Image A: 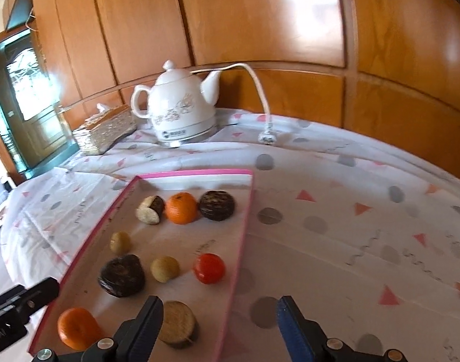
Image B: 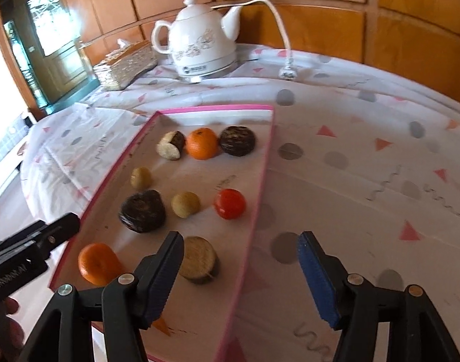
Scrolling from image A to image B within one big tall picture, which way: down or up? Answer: down
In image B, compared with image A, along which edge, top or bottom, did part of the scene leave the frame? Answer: top
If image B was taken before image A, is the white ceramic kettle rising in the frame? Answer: no
